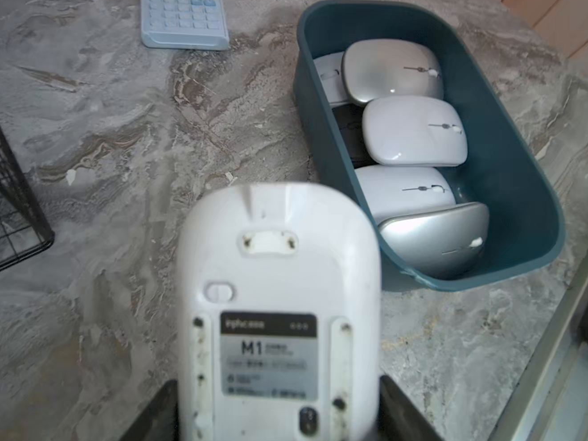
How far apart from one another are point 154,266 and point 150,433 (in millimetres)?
160

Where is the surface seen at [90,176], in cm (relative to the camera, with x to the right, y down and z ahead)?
(-15.3, -3.1, 21.6)

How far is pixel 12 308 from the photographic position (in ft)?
0.57

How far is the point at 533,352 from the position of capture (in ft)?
0.86

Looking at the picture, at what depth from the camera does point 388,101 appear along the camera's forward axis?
25.5 centimetres

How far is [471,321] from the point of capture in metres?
0.26

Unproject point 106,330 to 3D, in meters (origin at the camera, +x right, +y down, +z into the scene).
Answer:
(-0.119, 0.065, 0.184)

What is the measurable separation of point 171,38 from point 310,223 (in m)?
0.29

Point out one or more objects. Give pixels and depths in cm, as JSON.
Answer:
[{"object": "storage box", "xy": [515, 166], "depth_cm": 25.9}, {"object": "white mouse", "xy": [273, 268], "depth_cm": 6.4}]

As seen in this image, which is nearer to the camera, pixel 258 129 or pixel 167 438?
pixel 167 438

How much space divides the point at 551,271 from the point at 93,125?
42.6 cm

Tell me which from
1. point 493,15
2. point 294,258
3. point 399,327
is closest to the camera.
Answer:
point 294,258

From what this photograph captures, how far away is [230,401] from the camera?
64 millimetres

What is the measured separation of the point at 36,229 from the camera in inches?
7.56

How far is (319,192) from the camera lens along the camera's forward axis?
0.07m

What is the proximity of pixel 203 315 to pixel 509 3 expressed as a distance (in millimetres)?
692

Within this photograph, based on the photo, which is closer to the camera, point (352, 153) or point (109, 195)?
point (109, 195)

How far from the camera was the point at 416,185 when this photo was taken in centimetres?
25.4
